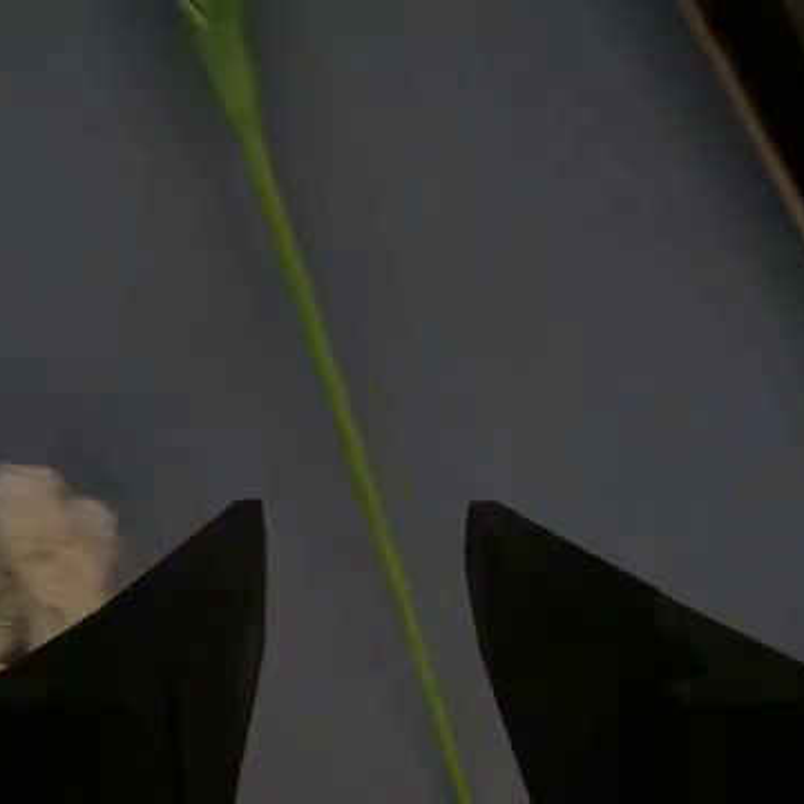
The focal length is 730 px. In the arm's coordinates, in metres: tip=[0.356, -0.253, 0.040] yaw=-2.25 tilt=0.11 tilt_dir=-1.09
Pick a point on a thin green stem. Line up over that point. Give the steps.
Thin green stem: at (327, 369)
Where the gripper would land: (347, 448)
Gap right in the image ≈ -0.005 m
Gap up in the image ≈ 0.017 m
Image right, in the arm's axes = (cos(yaw), sin(yaw)) = (cos(-2.25), sin(-2.25)) = (-0.628, -0.778)
Image up, in the arm's axes = (-sin(yaw), cos(yaw)) = (0.778, -0.628)
Move = gap right * image right + gap up * image up = -0.005 * (-0.628, -0.778) + 0.017 * (0.778, -0.628) = (0.016, -0.007) m
Target = tip + move = (0.356, -0.253) + (0.016, -0.007) = (0.372, -0.260) m
Length of the move = sqrt(0.016^2 + (-0.007)^2) = 0.017 m
Already lined up (within 0.02 m)? 0.017 < 0.02, so yes
